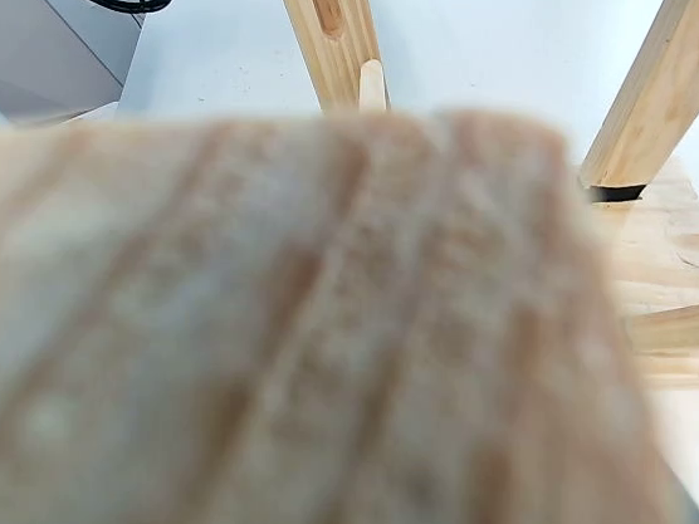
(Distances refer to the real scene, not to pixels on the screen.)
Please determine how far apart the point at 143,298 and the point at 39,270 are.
0.020 m
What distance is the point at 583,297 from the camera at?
0.077 m
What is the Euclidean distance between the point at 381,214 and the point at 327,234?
0.013 m
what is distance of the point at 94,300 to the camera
0.066 m
